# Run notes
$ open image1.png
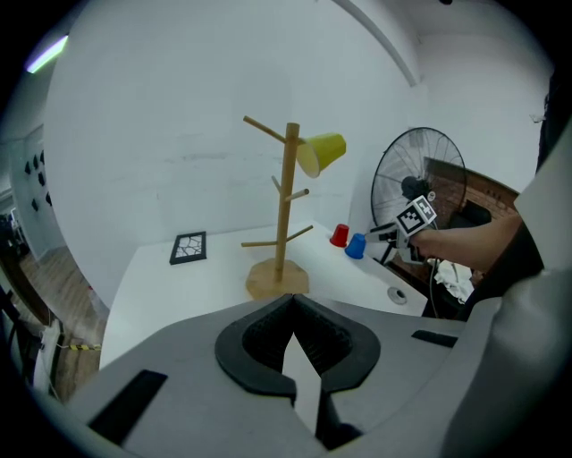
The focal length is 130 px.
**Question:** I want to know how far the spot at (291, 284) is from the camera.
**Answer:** 32.3 cm.

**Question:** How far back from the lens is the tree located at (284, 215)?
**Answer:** 24.9 cm.

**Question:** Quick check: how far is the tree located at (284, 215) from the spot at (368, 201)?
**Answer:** 96.1 cm.

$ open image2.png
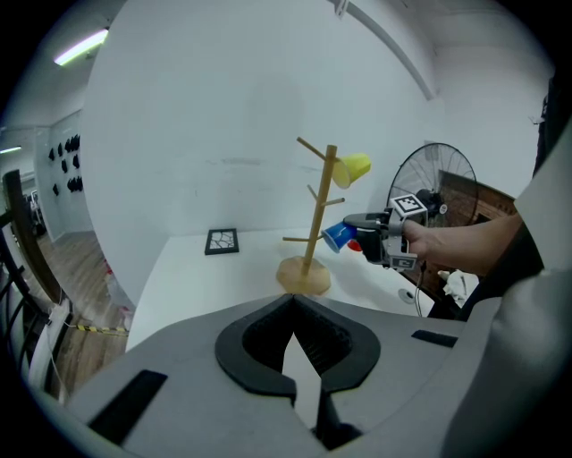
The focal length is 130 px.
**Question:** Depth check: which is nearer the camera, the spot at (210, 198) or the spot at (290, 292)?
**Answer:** The spot at (290, 292).

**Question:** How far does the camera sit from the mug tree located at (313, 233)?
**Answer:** 32.3 cm.

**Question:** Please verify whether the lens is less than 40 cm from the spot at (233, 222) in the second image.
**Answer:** No.

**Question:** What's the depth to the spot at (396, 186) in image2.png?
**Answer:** 65.5 cm.

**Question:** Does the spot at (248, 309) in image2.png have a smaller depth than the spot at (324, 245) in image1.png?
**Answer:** Yes.

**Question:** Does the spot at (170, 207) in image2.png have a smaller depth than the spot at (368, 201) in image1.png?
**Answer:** Yes.

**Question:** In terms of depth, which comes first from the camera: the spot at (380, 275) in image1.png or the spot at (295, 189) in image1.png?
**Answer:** The spot at (380, 275) in image1.png.

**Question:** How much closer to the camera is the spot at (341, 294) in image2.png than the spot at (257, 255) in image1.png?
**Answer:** 8.7 cm.

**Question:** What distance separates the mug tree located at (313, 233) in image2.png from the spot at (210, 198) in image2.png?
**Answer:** 40.5 cm.

